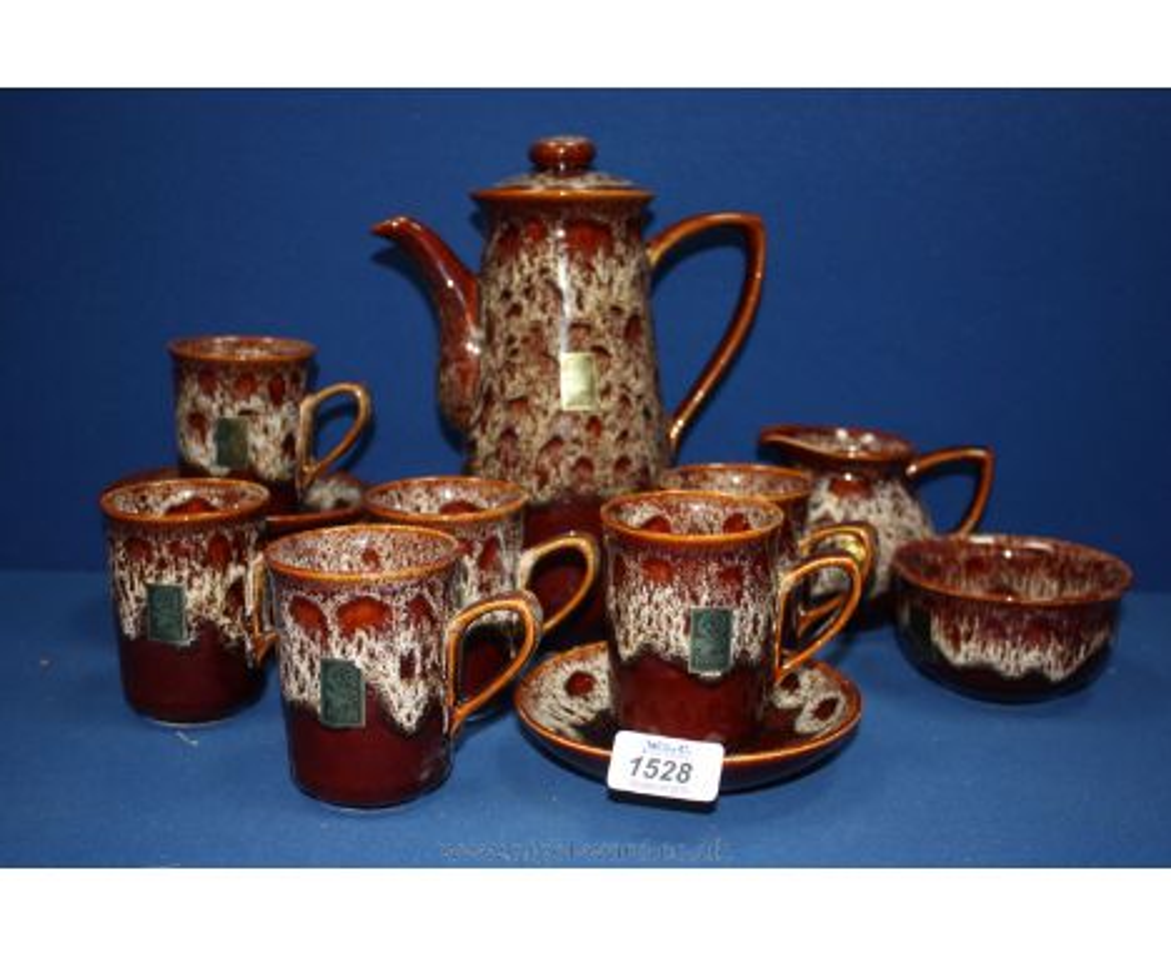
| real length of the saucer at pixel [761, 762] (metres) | 0.145 |
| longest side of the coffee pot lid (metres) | 0.081 |
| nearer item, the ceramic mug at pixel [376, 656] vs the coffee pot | ceramic mug |
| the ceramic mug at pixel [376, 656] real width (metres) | 0.109 |
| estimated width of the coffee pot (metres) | 0.182 |
